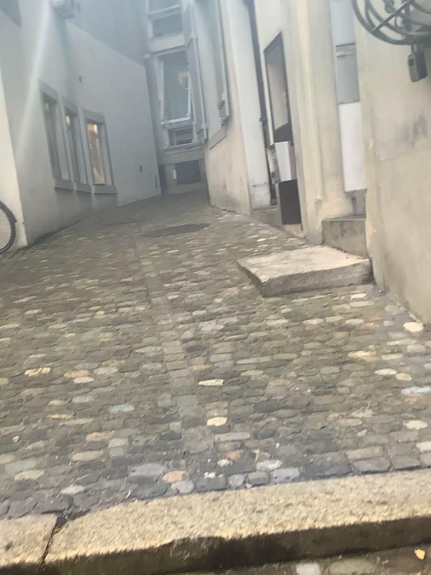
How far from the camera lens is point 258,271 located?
15.0 feet

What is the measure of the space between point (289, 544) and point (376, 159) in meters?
2.50

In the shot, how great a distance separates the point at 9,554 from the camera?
2.00 m

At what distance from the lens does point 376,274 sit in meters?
4.19

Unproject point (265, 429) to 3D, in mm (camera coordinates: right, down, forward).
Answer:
(186, 528, 2636)

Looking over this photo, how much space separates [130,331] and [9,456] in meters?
1.35

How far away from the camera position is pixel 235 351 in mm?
3425

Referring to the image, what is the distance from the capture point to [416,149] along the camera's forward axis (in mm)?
3355

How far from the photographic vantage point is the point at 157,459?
97.8 inches

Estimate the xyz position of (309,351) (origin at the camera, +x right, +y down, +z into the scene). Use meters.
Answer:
(0.44, 0.30, 3.33)

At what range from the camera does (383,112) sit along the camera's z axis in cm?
373

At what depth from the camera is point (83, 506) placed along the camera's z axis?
2.22m

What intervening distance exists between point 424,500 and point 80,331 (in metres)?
2.33

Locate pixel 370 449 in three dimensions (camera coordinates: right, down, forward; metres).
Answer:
(0.52, 0.55, 2.41)

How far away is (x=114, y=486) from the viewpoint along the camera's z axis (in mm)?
2328
